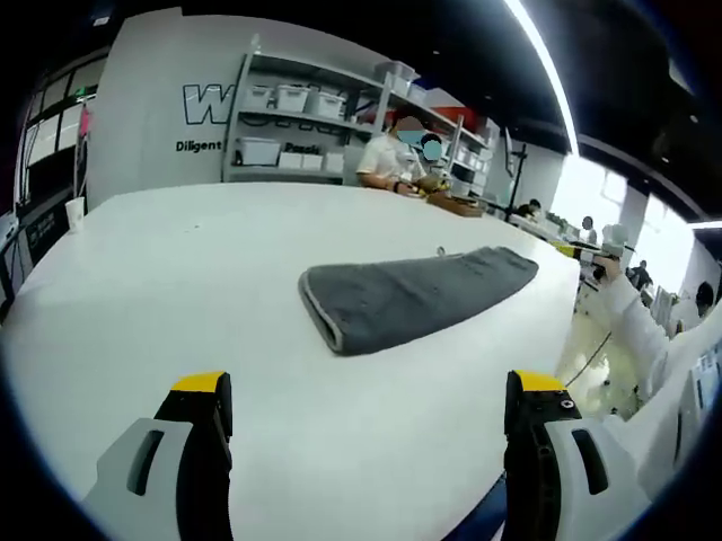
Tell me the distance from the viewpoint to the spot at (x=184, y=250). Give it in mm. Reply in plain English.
Roughly 326 mm from the viewpoint.
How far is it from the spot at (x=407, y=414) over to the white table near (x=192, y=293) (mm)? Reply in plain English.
About 280 mm, straight-line.
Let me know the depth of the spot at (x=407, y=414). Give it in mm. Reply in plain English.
The camera is 176 mm from the spot at (x=407, y=414).
